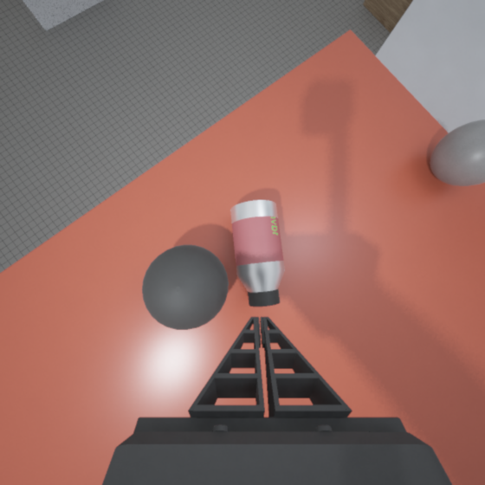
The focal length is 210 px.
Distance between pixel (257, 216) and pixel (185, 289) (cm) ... 8.7
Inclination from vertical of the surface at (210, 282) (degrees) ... 52
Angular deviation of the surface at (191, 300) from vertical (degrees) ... 69
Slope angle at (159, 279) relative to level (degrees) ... 26
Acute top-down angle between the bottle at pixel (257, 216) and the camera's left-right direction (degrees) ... 84
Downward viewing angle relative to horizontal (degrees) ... 81
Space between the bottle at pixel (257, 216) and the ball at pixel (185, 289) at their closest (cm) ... 1.1
